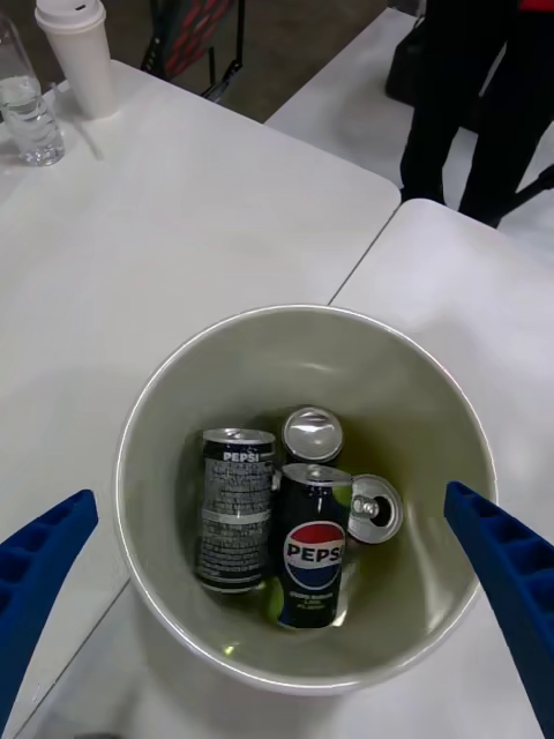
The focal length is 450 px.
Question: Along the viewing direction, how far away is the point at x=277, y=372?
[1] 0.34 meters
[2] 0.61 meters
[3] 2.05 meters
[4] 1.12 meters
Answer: [1] 0.34 meters

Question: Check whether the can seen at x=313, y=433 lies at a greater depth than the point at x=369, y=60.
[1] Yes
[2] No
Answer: [2] No

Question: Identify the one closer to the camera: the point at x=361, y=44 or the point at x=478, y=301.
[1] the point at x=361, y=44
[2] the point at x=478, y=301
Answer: [2] the point at x=478, y=301

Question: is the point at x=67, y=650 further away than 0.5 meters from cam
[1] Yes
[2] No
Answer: [2] No

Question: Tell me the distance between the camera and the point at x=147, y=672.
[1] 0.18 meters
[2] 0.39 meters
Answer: [2] 0.39 meters

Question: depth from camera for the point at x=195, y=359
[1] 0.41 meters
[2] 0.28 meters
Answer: [2] 0.28 meters

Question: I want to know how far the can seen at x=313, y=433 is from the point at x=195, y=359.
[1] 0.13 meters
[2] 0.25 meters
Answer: [1] 0.13 meters

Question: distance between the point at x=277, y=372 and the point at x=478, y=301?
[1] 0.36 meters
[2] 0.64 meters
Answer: [1] 0.36 meters

